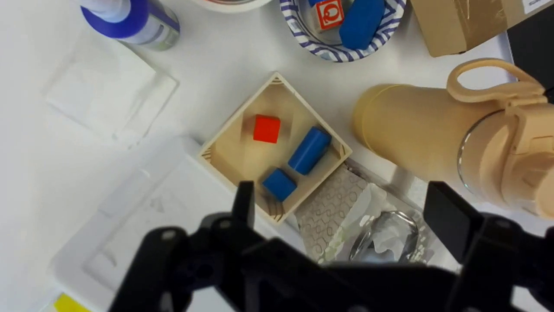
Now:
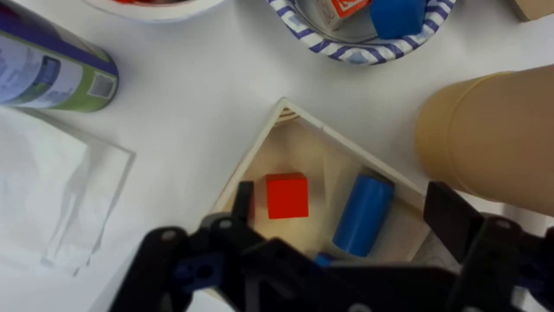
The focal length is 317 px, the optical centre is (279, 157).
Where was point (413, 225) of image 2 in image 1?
[333, 160]
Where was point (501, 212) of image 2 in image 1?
[393, 170]
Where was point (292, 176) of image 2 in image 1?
[272, 118]
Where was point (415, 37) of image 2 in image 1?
[362, 51]
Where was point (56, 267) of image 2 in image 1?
[119, 141]
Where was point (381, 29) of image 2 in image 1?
[343, 42]
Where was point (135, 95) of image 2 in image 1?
[187, 46]
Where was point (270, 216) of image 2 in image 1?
[254, 138]
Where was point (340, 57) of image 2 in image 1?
[316, 53]
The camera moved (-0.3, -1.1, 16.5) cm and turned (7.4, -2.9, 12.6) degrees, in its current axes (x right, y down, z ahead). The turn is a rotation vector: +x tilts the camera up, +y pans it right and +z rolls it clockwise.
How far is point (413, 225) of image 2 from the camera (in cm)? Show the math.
In image 1: (333, 160)
Lens distortion: small
Without the rotation = (333, 160) rotated by (-7.4, 2.9, -12.6) degrees = (354, 187)
Parallax in x = 354 - 413 = -59 px
Pixels from centre = 354 - 279 = 75 px
Depth = (focal length * move right - pixels from centre * move ahead) / parallax = (317 * (-0.3) - 75 * 16.5) / (-59) = (-95.1 - 1237.5) / (-59) = -1332.6 / (-59) = 22.6 cm
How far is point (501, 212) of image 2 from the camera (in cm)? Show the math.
In image 1: (393, 170)
Lens distortion: small
Without the rotation = (393, 170) rotated by (-7.4, 2.9, -12.6) degrees = (417, 184)
Parallax in x = 417 - 501 = -84 px
Pixels from centre = 417 - 279 = 138 px
Depth = (focal length * move right - pixels from centre * move ahead) / parallax = (317 * (-0.3) - 138 * 16.5) / (-84) = (-95.1 - 2277) / (-84) = -2372.1 / (-84) = 28.2 cm
